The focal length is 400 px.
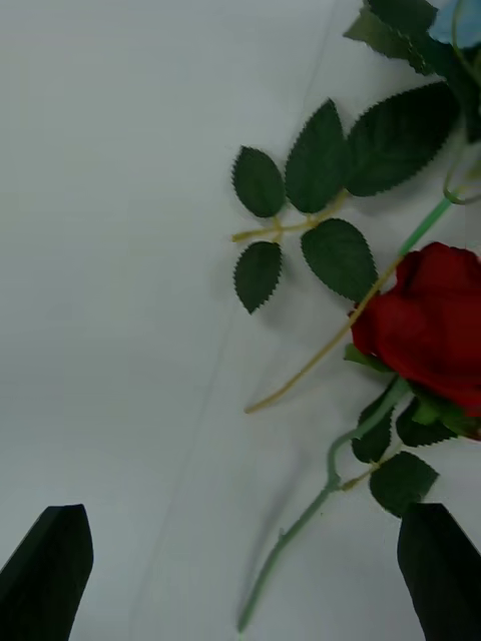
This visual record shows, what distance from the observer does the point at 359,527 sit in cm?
25.8

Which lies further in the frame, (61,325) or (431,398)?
(61,325)

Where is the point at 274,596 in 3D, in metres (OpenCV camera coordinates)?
(0.029, 0.203, 0.288)

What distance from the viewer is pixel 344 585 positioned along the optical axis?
0.27 m

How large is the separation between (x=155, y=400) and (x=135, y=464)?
5.9 cm

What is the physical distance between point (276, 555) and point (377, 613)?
3.04 inches

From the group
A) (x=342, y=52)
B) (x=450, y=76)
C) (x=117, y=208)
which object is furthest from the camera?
(x=117, y=208)

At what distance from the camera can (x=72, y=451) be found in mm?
321

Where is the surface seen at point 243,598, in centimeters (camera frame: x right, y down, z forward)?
(0.6, 21.1, 29.7)

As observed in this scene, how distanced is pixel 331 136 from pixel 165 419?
0.21 m

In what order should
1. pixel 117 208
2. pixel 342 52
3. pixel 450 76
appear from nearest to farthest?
1. pixel 450 76
2. pixel 342 52
3. pixel 117 208

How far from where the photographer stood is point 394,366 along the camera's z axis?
0.620 ft

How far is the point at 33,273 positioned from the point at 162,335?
0.379 ft

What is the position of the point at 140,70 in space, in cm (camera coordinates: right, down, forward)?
(-5.9, -15.8, 24.5)

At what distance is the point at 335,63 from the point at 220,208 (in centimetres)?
10.0

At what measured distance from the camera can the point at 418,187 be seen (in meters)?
0.21

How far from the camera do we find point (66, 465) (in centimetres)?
32.6

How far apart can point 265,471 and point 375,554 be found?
89 mm

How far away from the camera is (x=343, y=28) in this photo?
0.682 feet

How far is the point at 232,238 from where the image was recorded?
24.6 cm

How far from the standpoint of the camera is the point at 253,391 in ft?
0.86

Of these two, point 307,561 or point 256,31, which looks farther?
point 307,561

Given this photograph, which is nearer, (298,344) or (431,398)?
(431,398)
